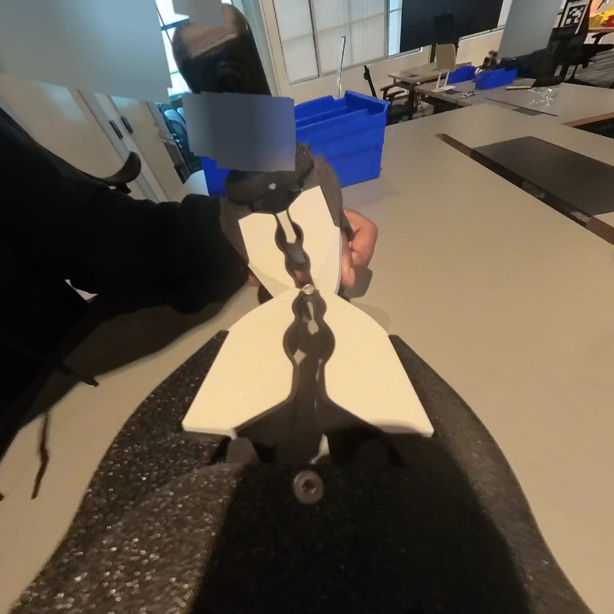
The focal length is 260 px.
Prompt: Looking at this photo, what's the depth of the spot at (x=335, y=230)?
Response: Approximately 164 mm.

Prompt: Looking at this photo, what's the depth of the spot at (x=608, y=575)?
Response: Approximately 110 mm.

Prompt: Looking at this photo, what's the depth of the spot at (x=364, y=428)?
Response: Approximately 64 mm.

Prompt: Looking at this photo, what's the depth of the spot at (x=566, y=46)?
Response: Approximately 2763 mm.

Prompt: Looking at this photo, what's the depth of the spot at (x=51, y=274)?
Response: Approximately 299 mm.

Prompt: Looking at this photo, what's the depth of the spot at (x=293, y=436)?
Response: Approximately 175 mm.

